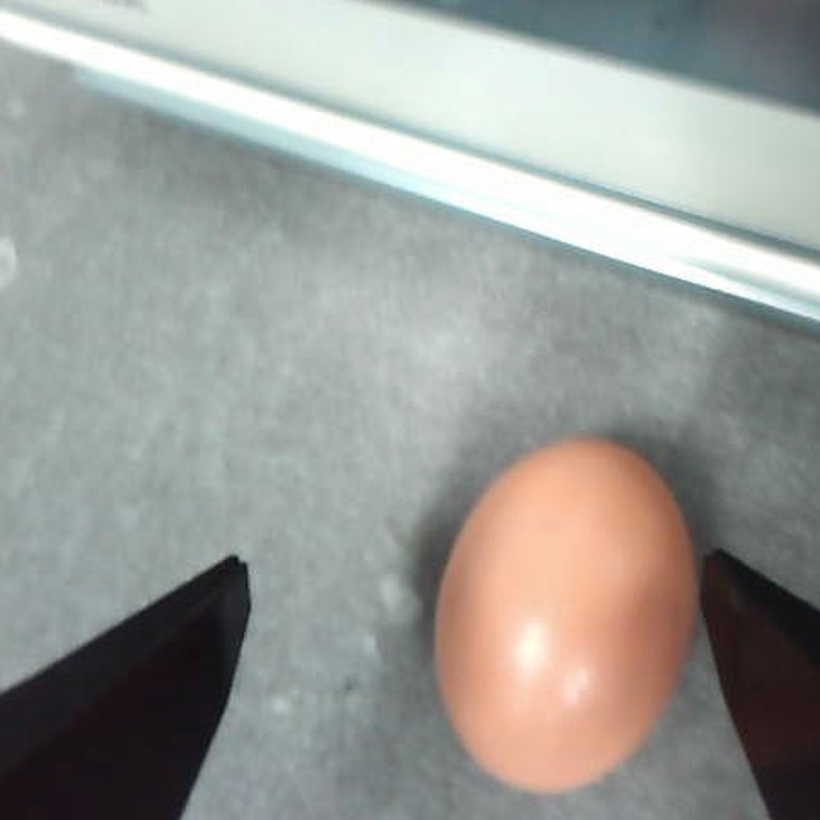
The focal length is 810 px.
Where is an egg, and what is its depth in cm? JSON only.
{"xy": [568, 607], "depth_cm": 13.2}
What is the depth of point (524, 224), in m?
0.174
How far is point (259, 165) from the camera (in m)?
0.215
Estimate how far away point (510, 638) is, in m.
0.133
